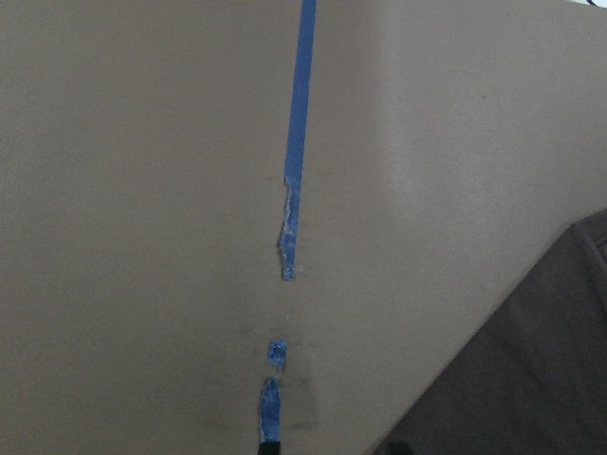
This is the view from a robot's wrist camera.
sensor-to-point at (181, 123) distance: 25 centimetres
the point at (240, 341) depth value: 21 centimetres
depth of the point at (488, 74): 30 centimetres
